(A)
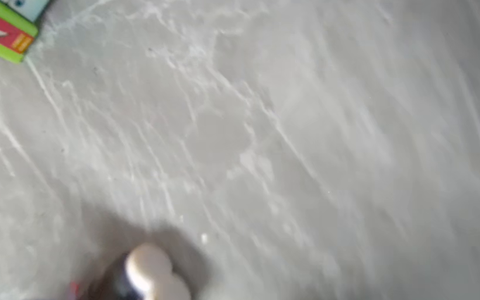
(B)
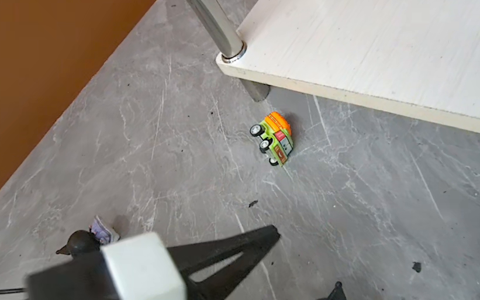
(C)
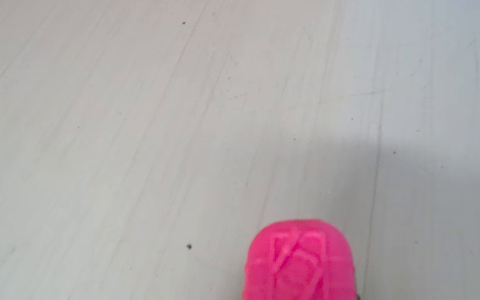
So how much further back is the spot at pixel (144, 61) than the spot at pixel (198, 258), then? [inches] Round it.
Depth difference is 2 inches.
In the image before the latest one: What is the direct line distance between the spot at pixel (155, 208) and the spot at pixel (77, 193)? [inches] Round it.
Straight line: 6 inches.
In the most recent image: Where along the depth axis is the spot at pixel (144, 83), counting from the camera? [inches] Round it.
7 inches from the camera.
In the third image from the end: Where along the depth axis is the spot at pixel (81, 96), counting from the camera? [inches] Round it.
Roughly 5 inches from the viewpoint.
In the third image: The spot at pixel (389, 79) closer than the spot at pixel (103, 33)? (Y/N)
Y
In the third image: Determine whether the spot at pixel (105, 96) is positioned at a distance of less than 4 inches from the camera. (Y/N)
N
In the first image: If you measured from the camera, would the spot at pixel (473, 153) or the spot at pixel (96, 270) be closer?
The spot at pixel (473, 153) sits closer.
